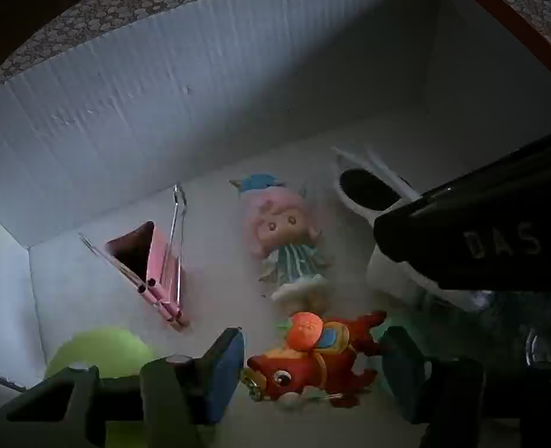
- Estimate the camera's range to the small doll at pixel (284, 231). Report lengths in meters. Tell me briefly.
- Approximately 0.204 m.
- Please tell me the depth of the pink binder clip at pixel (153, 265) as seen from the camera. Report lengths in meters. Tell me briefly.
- 0.177 m.
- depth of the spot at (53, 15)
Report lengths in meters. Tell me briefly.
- It's roughly 1.324 m from the lens.
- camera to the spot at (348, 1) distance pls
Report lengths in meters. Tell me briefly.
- It's roughly 0.195 m from the lens.
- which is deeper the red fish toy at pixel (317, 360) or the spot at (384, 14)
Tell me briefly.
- The spot at (384, 14) is further away.
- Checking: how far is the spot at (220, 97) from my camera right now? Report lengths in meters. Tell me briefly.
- Close to 0.218 m.
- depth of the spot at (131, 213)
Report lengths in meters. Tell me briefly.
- That's 0.249 m.
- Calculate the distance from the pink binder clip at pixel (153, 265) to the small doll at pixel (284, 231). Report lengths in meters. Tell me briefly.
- Around 0.062 m, point to point.
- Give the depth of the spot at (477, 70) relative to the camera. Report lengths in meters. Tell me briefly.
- Somewhere near 0.203 m.
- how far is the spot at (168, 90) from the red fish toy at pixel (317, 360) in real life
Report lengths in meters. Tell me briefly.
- approx 0.142 m
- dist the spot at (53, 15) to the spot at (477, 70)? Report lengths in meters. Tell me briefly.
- Around 1.598 m.
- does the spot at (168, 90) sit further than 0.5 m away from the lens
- Nope
